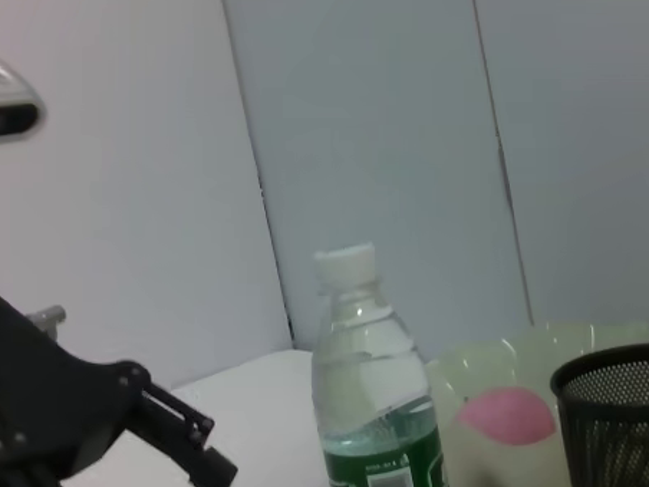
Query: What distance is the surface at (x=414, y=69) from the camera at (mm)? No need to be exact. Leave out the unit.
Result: 744
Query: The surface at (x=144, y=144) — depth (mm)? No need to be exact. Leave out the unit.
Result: 941
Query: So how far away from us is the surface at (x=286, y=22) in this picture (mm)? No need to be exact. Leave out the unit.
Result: 892
